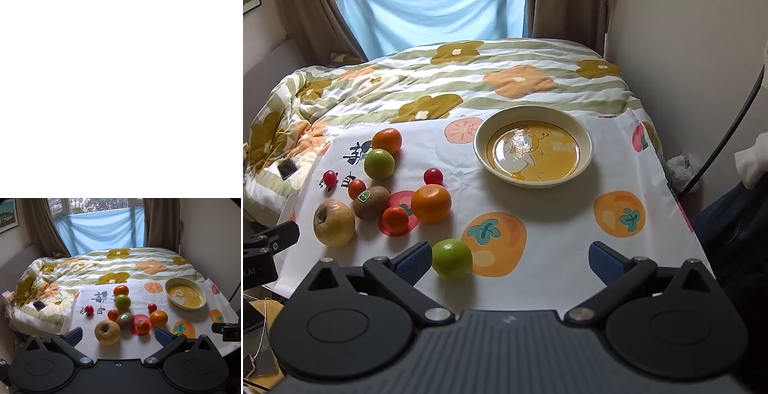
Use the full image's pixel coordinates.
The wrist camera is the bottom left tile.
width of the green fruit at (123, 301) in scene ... 5.6 centimeters
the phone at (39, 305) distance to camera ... 76.3 centimeters
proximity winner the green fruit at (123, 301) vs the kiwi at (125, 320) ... The kiwi
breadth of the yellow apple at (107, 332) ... 7.2 centimeters
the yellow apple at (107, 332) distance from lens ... 29.1 centimeters
